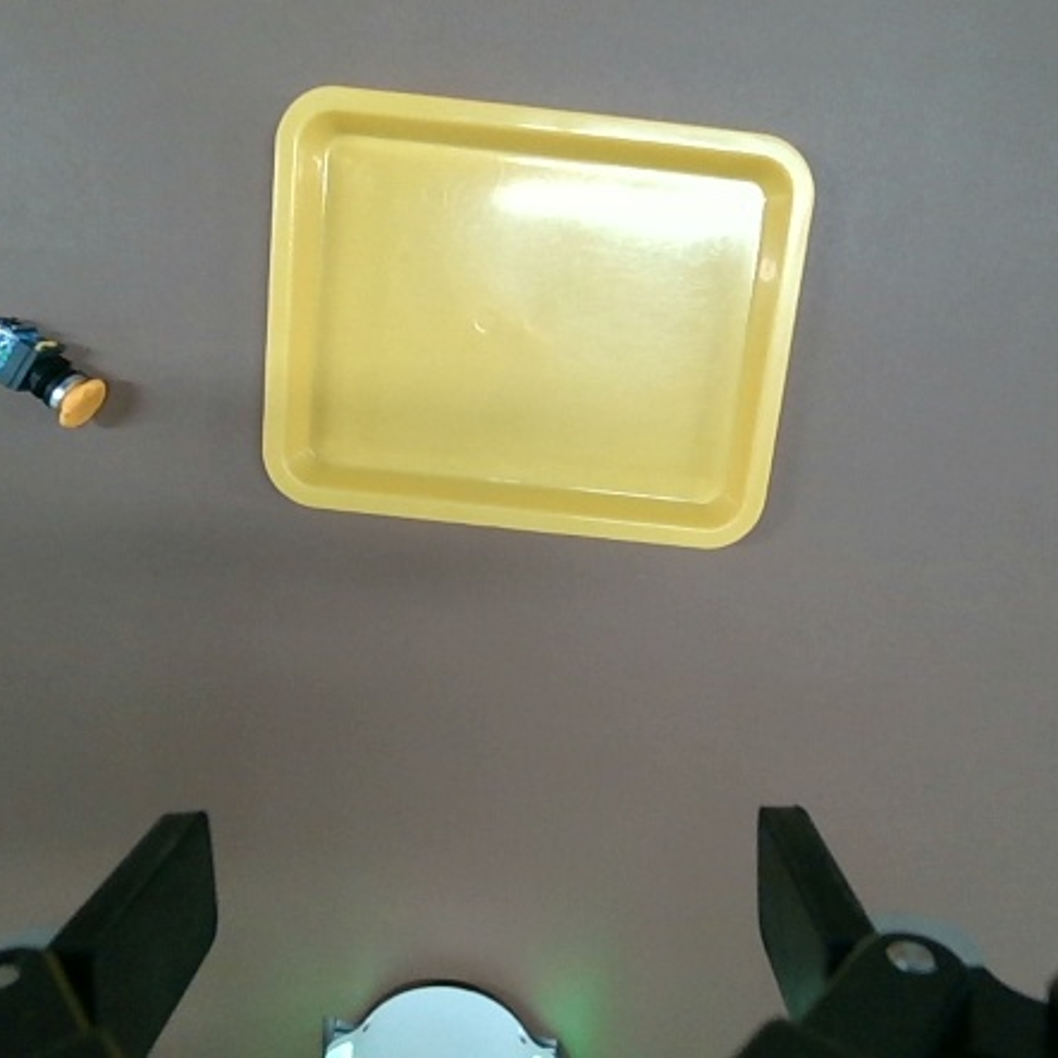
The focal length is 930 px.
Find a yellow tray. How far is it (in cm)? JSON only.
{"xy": [543, 122], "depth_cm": 56.6}
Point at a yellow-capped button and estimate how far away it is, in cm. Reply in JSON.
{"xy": [37, 373], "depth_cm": 59.8}
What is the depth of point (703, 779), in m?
0.685
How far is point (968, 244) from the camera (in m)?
0.597
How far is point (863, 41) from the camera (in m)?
0.571
